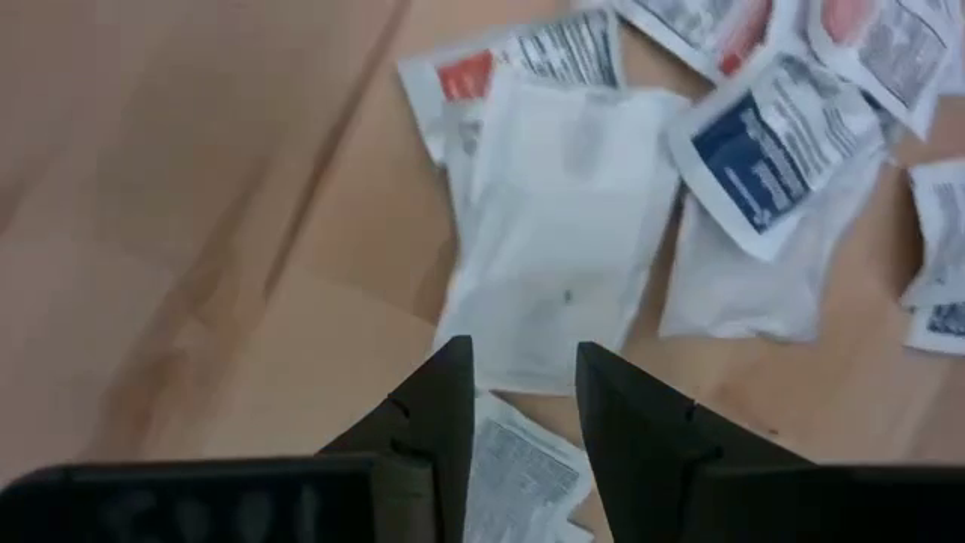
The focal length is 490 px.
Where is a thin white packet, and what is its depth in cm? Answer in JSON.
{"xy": [937, 288], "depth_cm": 17.3}
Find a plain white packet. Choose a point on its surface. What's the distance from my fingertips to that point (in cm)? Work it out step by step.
Where the fingertips would meet: at (531, 362), depth ≈ 11.0 cm
Plain white packet: at (575, 181), depth ≈ 12.6 cm
Ahead = object depth - fingertip depth = 12.6 - 11.0 = 1.6 cm
Right of the fingertips ≈ 1.3 cm
Down from the fingertips ≈ -4.4 cm
Distance = √(ahead² + right² + down²) = √(1.6² + 1.3² + (-4.4)²) = 4.9 cm
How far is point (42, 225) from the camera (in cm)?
11.0
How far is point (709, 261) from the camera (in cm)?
14.5
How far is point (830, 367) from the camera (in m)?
0.173
